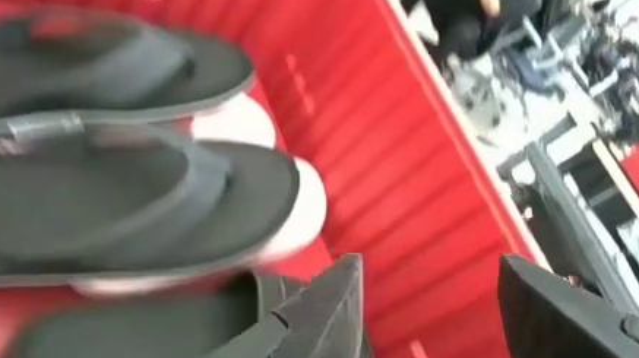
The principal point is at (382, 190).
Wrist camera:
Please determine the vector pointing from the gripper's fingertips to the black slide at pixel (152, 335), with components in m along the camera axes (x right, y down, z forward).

(-0.164, 0.077, 0.202)

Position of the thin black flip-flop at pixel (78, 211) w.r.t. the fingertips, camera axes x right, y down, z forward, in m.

(-0.202, -0.006, 0.184)

